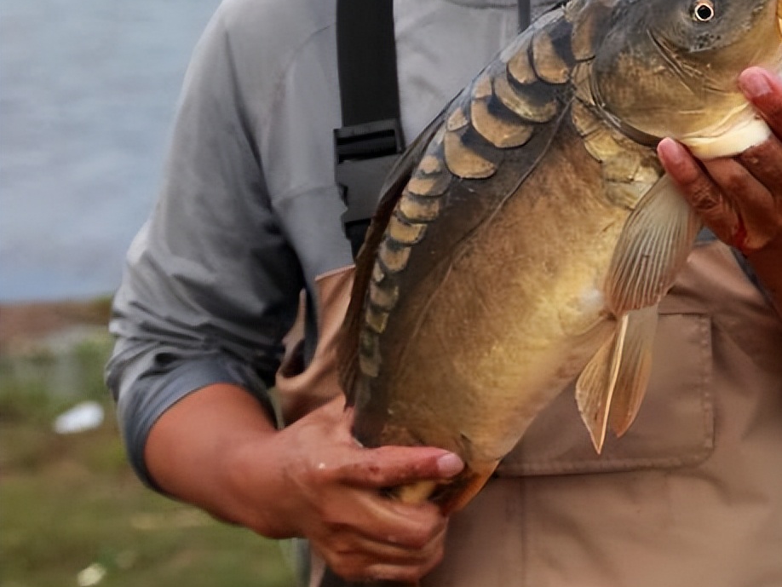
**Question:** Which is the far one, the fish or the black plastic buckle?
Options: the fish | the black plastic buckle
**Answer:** the black plastic buckle

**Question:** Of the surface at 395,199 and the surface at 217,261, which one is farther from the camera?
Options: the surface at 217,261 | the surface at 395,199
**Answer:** the surface at 217,261

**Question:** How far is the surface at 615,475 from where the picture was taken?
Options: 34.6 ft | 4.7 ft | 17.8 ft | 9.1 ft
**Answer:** 4.7 ft

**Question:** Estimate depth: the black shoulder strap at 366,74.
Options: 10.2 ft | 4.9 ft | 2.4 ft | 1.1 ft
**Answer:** 4.9 ft

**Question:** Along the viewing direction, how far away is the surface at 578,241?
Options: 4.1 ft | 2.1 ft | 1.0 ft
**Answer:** 4.1 ft

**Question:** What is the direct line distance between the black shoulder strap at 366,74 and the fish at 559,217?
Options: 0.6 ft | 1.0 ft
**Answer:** 1.0 ft

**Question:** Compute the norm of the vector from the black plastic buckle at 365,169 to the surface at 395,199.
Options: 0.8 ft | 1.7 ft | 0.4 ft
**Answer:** 0.4 ft

